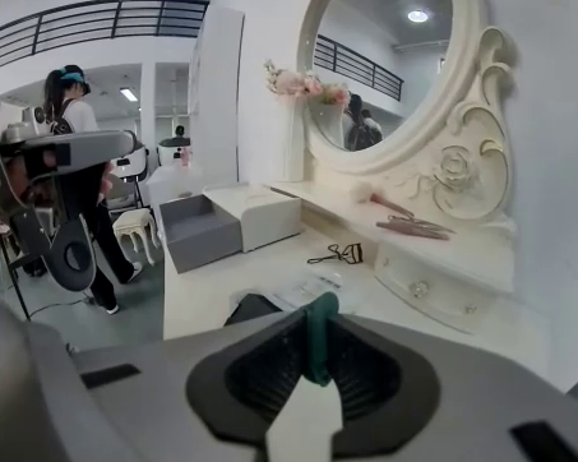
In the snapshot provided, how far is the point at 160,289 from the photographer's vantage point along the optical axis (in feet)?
4.290

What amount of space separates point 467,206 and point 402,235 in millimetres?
128

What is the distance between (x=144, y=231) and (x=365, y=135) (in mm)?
1744

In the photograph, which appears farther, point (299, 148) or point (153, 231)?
point (153, 231)

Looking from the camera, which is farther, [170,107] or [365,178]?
[170,107]

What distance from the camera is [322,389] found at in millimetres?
148

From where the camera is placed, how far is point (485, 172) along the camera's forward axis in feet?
0.599

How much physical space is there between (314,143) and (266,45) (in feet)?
2.067

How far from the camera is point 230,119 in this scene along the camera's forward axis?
1148 mm

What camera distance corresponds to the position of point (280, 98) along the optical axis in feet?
1.482

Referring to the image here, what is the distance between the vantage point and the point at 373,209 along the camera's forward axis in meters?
0.318

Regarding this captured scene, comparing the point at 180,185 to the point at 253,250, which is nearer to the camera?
the point at 253,250

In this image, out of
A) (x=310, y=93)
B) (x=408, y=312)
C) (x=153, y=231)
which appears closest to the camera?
(x=408, y=312)

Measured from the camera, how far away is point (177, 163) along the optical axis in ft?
6.531

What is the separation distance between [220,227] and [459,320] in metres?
0.369

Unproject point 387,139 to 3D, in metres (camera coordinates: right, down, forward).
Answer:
(0.182, -0.174, 0.311)

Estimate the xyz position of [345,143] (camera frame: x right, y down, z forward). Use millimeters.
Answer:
(138, -223, 445)

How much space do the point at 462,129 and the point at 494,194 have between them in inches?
4.32

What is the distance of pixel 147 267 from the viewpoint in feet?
5.006

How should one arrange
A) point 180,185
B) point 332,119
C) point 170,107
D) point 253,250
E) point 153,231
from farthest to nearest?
point 170,107, point 153,231, point 180,185, point 332,119, point 253,250

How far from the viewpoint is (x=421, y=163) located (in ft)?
0.883

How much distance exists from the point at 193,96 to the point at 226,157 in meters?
0.689

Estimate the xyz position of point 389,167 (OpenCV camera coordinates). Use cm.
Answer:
(19.1, -12.2, 32.6)
